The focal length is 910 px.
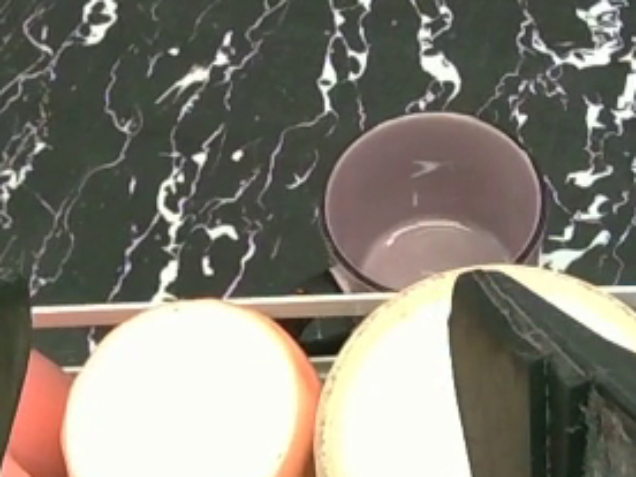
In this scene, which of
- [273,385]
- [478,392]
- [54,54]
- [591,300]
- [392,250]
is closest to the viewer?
[478,392]

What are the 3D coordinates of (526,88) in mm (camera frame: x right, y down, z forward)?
(112, -81, 486)

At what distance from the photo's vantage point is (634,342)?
0.243m

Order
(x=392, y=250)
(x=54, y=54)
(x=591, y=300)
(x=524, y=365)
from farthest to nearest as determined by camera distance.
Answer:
1. (x=54, y=54)
2. (x=392, y=250)
3. (x=591, y=300)
4. (x=524, y=365)

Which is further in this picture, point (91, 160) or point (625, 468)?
point (91, 160)

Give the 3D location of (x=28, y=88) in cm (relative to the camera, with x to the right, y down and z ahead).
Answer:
(-17.4, -9.0, 53.6)

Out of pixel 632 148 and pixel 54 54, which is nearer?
pixel 632 148

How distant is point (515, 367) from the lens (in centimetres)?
11.0

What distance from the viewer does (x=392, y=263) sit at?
0.436m

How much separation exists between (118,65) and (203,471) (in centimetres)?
33.0

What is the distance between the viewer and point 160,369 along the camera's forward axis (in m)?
0.284

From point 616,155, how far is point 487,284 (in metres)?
0.350

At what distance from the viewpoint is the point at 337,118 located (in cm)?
49.4

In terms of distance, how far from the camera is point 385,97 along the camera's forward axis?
49.7 cm

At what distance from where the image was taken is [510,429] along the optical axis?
0.372ft

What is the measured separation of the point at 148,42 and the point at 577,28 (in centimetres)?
25.0

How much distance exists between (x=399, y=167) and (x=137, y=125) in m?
0.184

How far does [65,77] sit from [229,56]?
10.1cm

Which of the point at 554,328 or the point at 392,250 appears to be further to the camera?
the point at 392,250

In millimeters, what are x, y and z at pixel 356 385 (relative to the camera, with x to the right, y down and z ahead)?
(10, 40, 253)

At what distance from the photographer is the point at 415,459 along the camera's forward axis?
23.9 centimetres

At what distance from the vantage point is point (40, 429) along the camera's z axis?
0.947ft

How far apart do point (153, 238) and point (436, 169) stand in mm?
160
